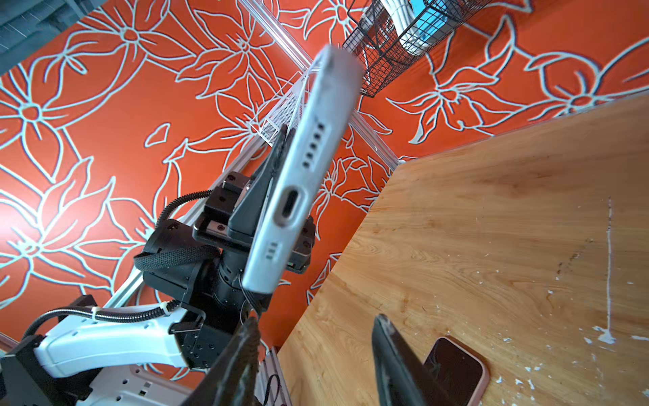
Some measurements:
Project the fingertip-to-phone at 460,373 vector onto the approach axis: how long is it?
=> 9.8 centimetres.
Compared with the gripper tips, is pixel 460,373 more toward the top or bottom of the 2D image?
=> Bottom.
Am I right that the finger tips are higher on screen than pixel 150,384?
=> Yes.
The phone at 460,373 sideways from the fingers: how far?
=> 18.3 centimetres to the right.
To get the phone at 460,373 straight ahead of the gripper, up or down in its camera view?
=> Down.
